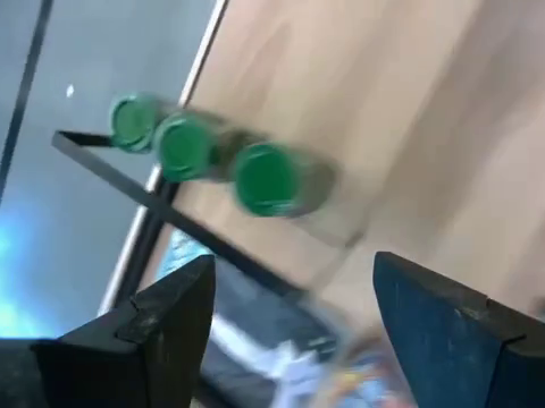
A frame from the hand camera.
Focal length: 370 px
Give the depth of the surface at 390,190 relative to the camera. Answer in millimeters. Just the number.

335

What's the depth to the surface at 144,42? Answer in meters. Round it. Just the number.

1.38

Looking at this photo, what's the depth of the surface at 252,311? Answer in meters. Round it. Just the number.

0.38

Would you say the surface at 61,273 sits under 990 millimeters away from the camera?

Nope.

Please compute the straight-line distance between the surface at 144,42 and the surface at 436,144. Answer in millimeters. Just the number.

1360

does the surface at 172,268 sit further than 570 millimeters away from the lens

Nope.

